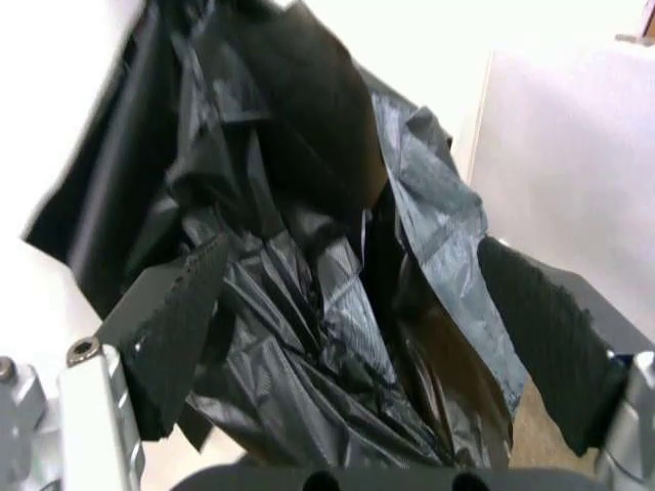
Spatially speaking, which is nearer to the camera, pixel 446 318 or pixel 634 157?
pixel 446 318

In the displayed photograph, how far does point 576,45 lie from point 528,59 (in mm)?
67

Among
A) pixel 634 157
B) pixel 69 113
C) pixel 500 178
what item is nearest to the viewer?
pixel 69 113

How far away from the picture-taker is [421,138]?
23.6cm

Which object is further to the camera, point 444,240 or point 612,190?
point 612,190

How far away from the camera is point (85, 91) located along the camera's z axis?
227mm

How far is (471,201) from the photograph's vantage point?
0.778ft

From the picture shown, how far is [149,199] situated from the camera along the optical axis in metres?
0.243

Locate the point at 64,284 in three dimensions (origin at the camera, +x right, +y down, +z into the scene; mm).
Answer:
(-207, 22, 259)

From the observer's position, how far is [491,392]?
22.3 centimetres

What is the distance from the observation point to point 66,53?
0.706 ft

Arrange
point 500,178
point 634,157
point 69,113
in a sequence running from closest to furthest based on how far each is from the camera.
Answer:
point 69,113 → point 634,157 → point 500,178

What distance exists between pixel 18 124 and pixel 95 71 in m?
0.053

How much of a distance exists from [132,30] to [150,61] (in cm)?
2.5

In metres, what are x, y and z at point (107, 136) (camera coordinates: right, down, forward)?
(-0.151, -0.058, 0.227)

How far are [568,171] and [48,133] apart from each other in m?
0.688

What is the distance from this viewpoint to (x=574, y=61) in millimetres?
496

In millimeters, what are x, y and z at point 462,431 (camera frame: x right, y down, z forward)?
(90, 91, 219)

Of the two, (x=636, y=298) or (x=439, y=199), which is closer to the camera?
(x=439, y=199)

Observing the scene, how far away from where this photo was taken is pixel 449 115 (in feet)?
1.790

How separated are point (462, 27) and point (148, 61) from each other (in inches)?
17.35

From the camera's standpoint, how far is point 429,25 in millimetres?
437

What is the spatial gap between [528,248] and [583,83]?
25.7 cm
